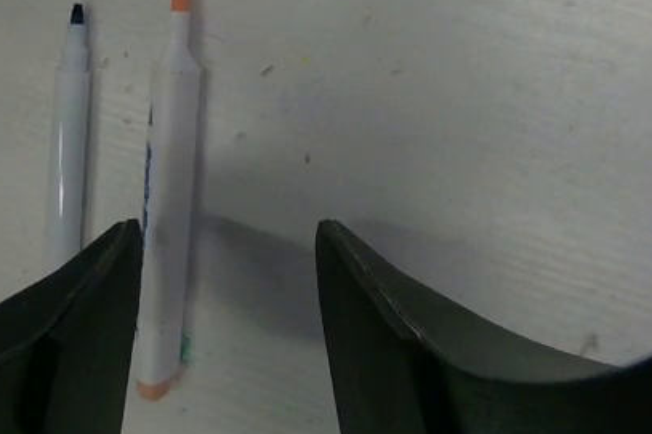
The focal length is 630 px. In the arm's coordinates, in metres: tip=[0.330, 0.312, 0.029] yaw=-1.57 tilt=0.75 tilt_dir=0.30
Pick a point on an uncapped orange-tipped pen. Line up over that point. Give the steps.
Uncapped orange-tipped pen: at (170, 172)
Spot straight below the gripper: (244, 191)
Error right in the image: about -0.019 m
Error up in the image: about 0.005 m
Image right, in the arm's axes = (cos(yaw), sin(yaw)) = (cos(-1.57), sin(-1.57)) = (0.001, -1.000)
Image up, in the arm's axes = (-sin(yaw), cos(yaw)) = (1.000, 0.001)
Move = error right * image right + error up * image up = -0.019 * (0.001, -1.000) + 0.005 * (1.000, 0.001) = (0.005, 0.019) m
Target = tip + move = (0.330, 0.312) + (0.005, 0.019) = (0.335, 0.331) m
Length of the move = sqrt(0.005^2 + 0.019^2) = 0.01965 m
Lined up before moving (within 0.02 m)? 0.01965 < 0.02, so yes
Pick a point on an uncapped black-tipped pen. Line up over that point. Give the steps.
Uncapped black-tipped pen: at (72, 140)
Spot straight below the gripper: (244, 191)
Error right in the image: about -0.048 m
Error up in the image: about 0.012 m
Image right, in the arm's axes = (cos(yaw), sin(yaw)) = (cos(-1.57), sin(-1.57)) = (0.001, -1.000)
Image up, in the arm's axes = (-sin(yaw), cos(yaw)) = (1.000, 0.001)
Move = error right * image right + error up * image up = -0.048 * (0.001, -1.000) + 0.012 * (1.000, 0.001) = (0.012, 0.048) m
Target = tip + move = (0.330, 0.312) + (0.012, 0.048) = (0.342, 0.360) m
Length of the move = sqrt(0.012^2 + 0.048^2) = 0.049 m
Lined up before moving (within 0.02 m)? 0.049 >= 0.02, so no
